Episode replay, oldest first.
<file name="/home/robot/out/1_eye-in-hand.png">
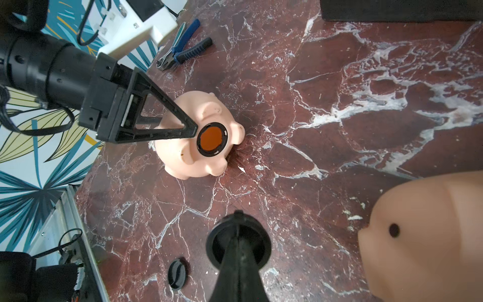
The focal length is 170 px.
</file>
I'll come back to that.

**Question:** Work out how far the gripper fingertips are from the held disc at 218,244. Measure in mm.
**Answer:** 11

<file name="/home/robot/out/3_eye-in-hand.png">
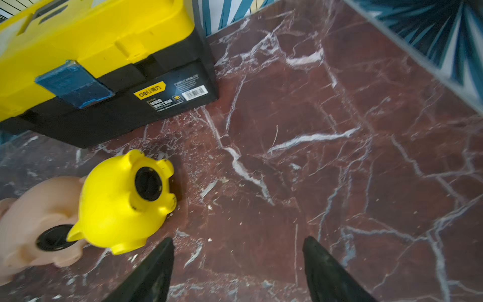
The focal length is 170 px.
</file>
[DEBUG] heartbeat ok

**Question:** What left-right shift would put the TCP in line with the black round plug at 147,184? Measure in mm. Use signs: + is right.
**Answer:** -121

